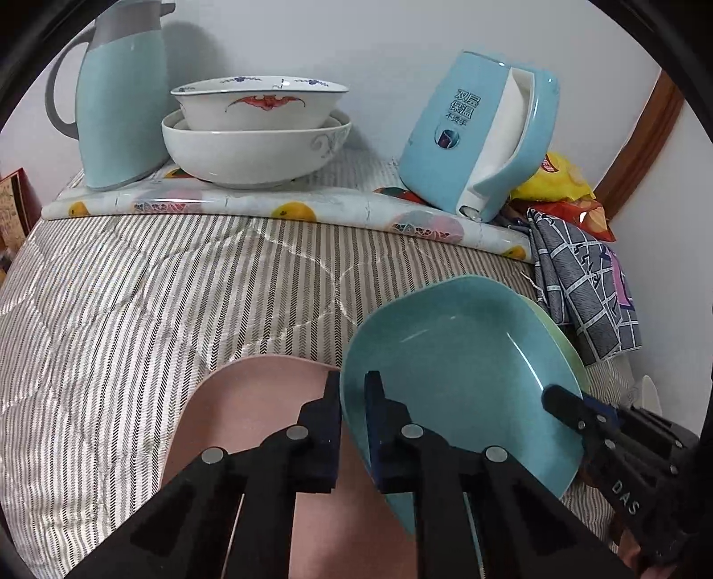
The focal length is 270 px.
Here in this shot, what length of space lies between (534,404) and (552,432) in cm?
2.4

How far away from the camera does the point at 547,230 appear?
0.792 feet

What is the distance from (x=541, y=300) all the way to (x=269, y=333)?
28.9 centimetres

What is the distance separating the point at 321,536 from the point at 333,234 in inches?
8.89

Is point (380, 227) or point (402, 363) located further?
point (380, 227)

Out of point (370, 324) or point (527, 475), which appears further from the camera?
point (370, 324)

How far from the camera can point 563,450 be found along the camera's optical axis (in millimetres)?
116

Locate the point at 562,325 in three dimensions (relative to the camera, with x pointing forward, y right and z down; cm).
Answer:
(25.2, 24.7, 1.8)

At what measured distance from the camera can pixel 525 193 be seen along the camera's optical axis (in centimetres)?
30.5

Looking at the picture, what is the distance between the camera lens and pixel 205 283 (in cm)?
17.8

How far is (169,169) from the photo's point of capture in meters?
0.238

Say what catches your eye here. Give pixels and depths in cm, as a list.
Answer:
- bed (134, 290): 15.8 cm

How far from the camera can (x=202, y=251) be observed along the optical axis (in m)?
0.190

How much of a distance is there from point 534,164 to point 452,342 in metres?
0.178

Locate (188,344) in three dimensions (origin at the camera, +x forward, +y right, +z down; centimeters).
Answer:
(15.2, -10.5, 2.2)

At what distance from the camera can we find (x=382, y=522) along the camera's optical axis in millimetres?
116

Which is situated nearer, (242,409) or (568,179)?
(242,409)

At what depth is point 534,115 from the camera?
0.146m
